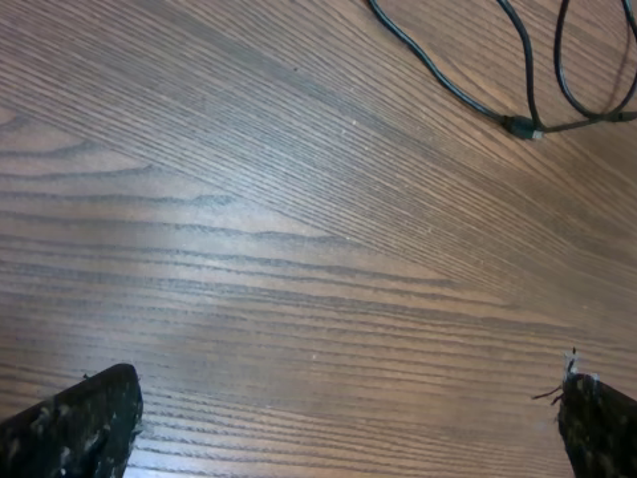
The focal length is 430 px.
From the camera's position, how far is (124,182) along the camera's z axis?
9.86 inches

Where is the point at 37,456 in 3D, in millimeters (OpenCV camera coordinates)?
(-43, 33, 69)

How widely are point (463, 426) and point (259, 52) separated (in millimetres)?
317

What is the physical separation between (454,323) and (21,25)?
328 millimetres

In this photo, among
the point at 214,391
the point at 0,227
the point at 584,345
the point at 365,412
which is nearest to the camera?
the point at 0,227

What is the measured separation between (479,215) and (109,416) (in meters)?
0.311

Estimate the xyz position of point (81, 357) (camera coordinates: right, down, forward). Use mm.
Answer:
(-128, 64, 244)

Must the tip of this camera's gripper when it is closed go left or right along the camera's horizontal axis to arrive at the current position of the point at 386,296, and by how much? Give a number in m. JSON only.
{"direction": "right", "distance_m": 0.042}

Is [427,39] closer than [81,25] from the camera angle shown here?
No

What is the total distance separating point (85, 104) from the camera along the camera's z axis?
0.243 metres

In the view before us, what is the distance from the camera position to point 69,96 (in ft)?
0.790

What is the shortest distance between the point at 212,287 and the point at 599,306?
0.362 metres

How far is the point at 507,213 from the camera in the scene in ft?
1.151

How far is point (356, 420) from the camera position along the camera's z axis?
0.996 ft

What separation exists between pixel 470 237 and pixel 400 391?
132 mm

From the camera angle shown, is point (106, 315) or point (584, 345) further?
point (584, 345)

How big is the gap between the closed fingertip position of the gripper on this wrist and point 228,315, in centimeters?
18.8

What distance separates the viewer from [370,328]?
0.306 meters

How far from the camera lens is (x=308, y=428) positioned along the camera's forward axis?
11.46 inches

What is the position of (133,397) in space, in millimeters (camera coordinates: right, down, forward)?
(-40, 34, 97)

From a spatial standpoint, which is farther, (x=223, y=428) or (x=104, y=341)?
(x=223, y=428)

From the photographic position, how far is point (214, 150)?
0.877 ft

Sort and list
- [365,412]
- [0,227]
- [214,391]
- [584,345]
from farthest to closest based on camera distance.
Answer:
[584,345] → [365,412] → [214,391] → [0,227]

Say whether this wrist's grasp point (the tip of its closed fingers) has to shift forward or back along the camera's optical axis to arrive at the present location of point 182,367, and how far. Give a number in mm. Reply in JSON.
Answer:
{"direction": "forward", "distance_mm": 168}

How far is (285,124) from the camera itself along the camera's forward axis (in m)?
0.283

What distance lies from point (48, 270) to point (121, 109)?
9.5 centimetres

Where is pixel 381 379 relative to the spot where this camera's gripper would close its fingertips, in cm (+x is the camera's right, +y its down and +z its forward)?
(3.9, 6.8, 21.5)
